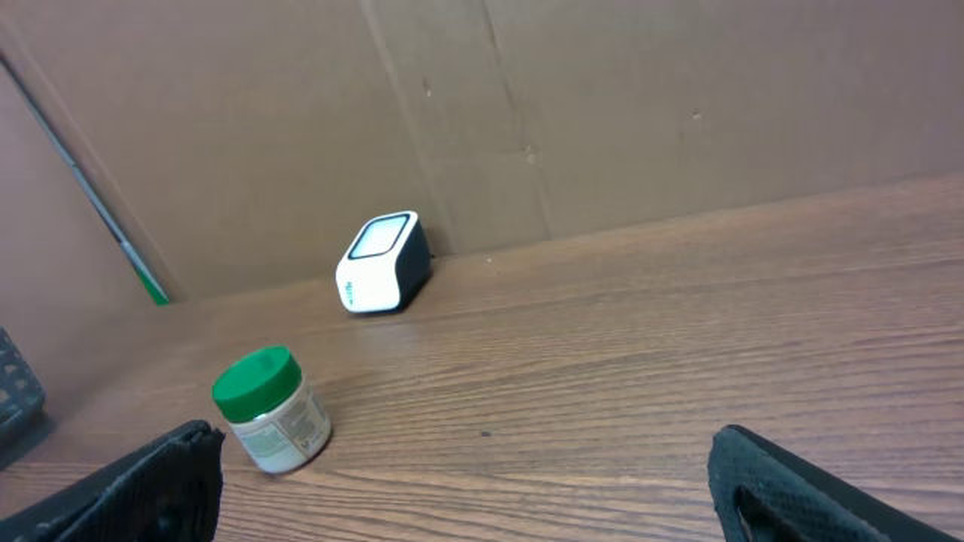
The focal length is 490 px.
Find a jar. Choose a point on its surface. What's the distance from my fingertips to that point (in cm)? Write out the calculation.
Where the fingertips would meet: at (476, 448), depth ≈ 9.5 cm
Jar: at (262, 396), depth ≈ 36.6 cm
Forward = object depth - fingertip depth = 36.6 - 9.5 = 27.1 cm
Right of the fingertips ≈ -16.1 cm
Down from the fingertips ≈ 6.1 cm
Total distance = √(forward² + right² + down²) = √(27.1² + (-16.1)² + 6.1²) = 32.1 cm
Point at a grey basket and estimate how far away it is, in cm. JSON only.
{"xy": [27, 398], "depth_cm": 58.6}
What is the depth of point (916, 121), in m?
0.469
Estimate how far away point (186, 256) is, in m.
0.933
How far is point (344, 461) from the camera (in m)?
0.387
